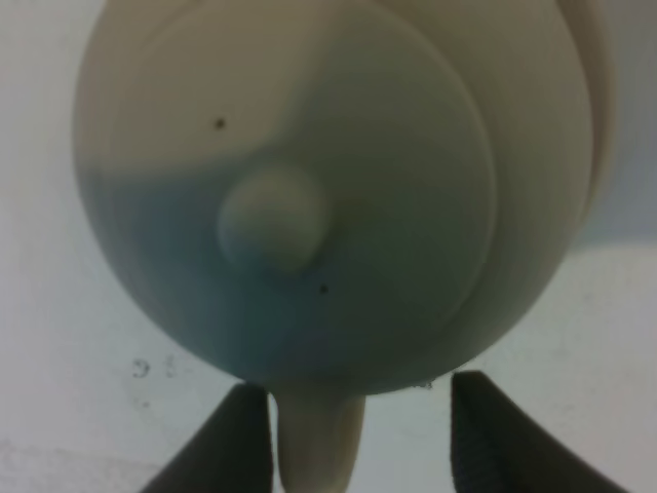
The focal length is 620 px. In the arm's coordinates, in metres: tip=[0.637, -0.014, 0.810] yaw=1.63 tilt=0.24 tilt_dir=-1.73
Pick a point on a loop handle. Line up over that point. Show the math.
Loop handle: pixel (318, 441)
Where the gripper would land: (343, 403)
Error right in the image ≈ -0.002 m
Error up in the image ≈ -0.001 m
Image right, in the arm's axes = (cos(yaw), sin(yaw)) = (cos(1.63), sin(1.63)) = (-0.059, 0.998)
Image up, in the arm's axes = (-sin(yaw), cos(yaw)) = (-0.998, -0.059)
Move = error right * image right + error up * image up = -0.002 * (-0.059, 0.998) + (-0.001) * (-0.998, -0.059) = (0.001, -0.002) m
Goal = tip + move = (0.637, -0.014) + (0.001, -0.002) = (0.638, -0.016) m
Distance to move = sqrt(0.001^2 + (-0.002)^2) = 0.002 m
Lined up already (within 0.02 m)? 0.002 < 0.02, so yes
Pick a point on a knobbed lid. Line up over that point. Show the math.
Knobbed lid: pixel (272, 222)
Where the gripper would land: (343, 403)
Error right in the image ≈ -0.006 m
Error up in the image ≈ 0.042 m
Image right, in the arm's axes = (cos(yaw), sin(yaw)) = (cos(1.63), sin(1.63)) = (-0.059, 0.998)
Image up, in the arm's axes = (-sin(yaw), cos(yaw)) = (-0.998, -0.059)
Move = error right * image right + error up * image up = -0.006 * (-0.059, 0.998) + 0.042 * (-0.998, -0.059) = (-0.042, -0.008) m
Goal = tip + move = (0.637, -0.014) + (-0.042, -0.008) = (0.595, -0.022) m
Distance to move = sqrt((-0.042)^2 + (-0.008)^2) = 0.043 m
Lined up already (within 0.02 m)? 0.043 >= 0.02, so no
